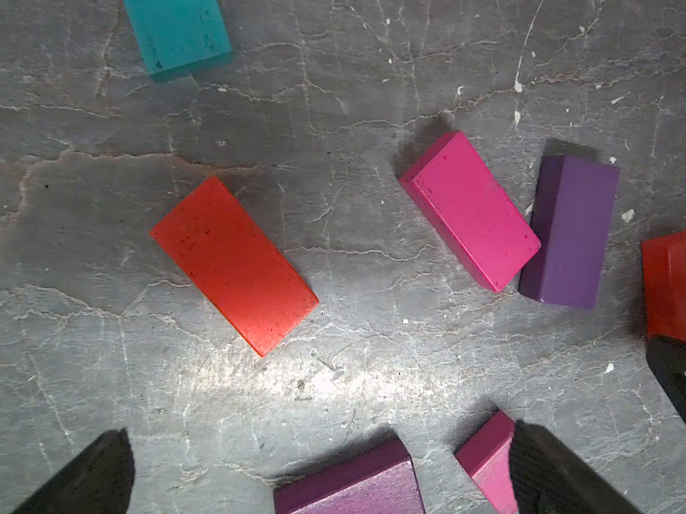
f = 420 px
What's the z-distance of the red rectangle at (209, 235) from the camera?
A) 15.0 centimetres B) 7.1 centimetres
A

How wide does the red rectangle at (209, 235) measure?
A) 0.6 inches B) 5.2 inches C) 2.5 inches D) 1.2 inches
D

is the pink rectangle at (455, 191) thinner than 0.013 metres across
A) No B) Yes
A

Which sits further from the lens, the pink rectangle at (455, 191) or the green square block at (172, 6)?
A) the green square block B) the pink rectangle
B

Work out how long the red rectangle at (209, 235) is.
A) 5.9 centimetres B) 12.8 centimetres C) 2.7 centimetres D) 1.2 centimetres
A

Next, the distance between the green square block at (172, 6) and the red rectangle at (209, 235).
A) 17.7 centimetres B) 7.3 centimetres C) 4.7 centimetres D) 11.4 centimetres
B

